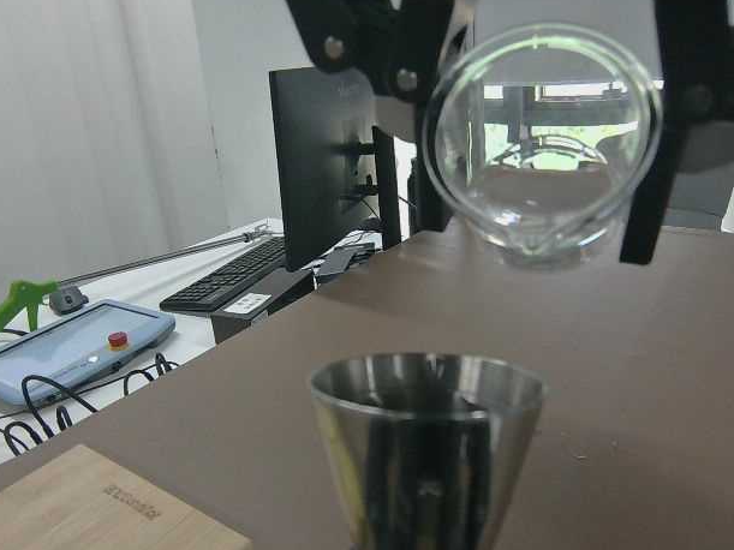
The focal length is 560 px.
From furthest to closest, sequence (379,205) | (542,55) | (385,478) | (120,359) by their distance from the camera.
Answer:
(379,205) → (120,359) → (385,478) → (542,55)

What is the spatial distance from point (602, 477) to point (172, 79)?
2263 millimetres

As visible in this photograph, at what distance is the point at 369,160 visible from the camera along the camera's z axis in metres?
1.174

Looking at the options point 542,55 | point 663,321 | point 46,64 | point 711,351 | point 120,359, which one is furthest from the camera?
point 46,64

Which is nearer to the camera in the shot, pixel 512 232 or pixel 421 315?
pixel 512 232

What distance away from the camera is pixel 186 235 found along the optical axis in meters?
2.564

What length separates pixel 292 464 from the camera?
0.531 meters

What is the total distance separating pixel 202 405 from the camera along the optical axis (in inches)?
24.98

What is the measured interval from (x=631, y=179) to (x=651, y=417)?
51.4 centimetres

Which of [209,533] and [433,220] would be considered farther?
[209,533]

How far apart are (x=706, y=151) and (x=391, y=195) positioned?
0.984 meters

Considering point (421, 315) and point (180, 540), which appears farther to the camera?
point (421, 315)

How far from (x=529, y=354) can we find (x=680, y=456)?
0.215m

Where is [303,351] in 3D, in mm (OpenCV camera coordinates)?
(-84, 101, 738)

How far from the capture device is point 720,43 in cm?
10.8

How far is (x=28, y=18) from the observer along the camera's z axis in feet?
7.456

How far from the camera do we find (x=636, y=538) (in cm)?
42.2

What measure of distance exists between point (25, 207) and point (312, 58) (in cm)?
264.9

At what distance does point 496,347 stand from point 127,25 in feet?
7.299

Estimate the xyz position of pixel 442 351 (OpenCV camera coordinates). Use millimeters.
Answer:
(96, 97, 711)

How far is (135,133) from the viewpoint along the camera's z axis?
8.026 feet

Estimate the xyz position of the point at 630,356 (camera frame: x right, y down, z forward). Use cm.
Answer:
(31.4, 9.7, 66.6)

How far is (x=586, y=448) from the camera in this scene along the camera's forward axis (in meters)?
0.520
